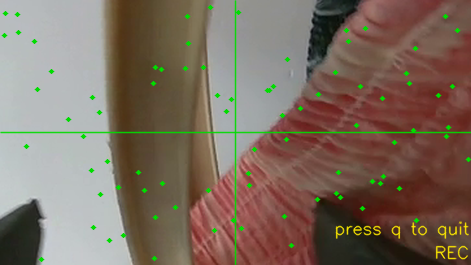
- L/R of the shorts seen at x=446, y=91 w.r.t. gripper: Right.
